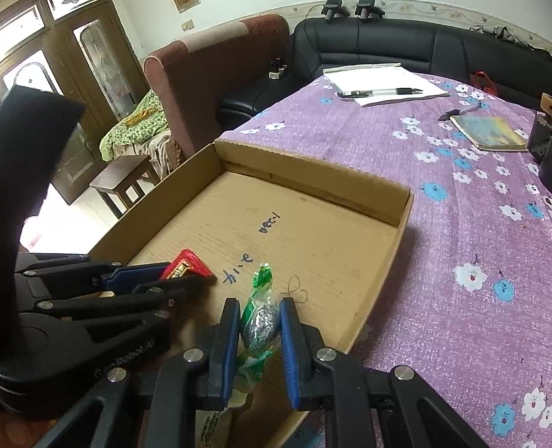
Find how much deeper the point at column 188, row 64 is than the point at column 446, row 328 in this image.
About 33.5 inches.
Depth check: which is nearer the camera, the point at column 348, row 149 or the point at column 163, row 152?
The point at column 348, row 149.
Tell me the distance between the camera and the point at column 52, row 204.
About 92.2 inches.
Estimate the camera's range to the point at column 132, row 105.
About 99.8 inches.
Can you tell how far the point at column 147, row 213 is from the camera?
About 8.7 inches.
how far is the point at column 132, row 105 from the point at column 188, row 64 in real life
About 86.1 inches.
